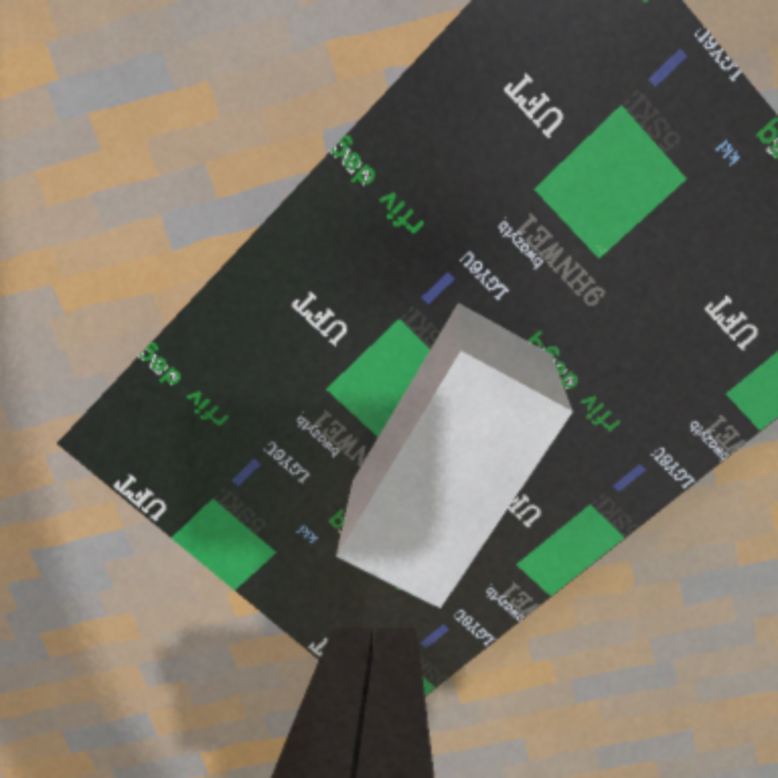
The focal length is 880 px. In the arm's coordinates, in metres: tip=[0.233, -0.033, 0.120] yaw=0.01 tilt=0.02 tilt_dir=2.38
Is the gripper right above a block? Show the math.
Block: pixel (452, 456)
Where the gripper would land: (398, 456)
Gap right in the image ≈ 0.015 m
Gap up in the image ≈ 0.001 m
Image right, in the arm's axes = (cos(yaw), sin(yaw)) = (cos(0.01), sin(0.01)) = (1.000, 0.010)
Image up, in the arm's axes = (-sin(yaw), cos(yaw)) = (-0.010, 1.000)
Move = gap right × image right + gap up × image up = 0.015 × (1.000, 0.010) + 0.001 × (-0.010, 1.000) = (0.015, 0.001) m
Goal = tip + move = (0.233, -0.033) + (0.015, 0.001) = (0.248, -0.032) m
Distance to move = √(0.015² + 0.001²) = 0.015 m
Lined up (within 0.02 m)? 0.015 < 0.02, so yes
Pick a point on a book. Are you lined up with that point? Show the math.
Book: pixel (543, 231)
Where the gripper would land: (398, 456)
Gap right in the image ≈ 0.043 m
Gap up in the image ≈ 0.054 m
Image right, in the arm's axes = (cos(yaw), sin(yaw)) = (cos(0.01), sin(0.01)) = (1.000, 0.010)
Image up, in the arm's axes = (-sin(yaw), cos(yaw)) = (-0.010, 1.000)
Move = gap right × image right + gap up × image up = 0.043 × (1.000, 0.010) + 0.054 × (-0.010, 1.000) = (0.042, 0.054) m
Goal = tip + move = (0.233, -0.033) + (0.042, 0.054) = (0.275, 0.021) m
Distance to move = √(0.042² + 0.054²) = 0.068 m
Lined up (within 0.02 m)? 0.068 ≥ 0.02, so no
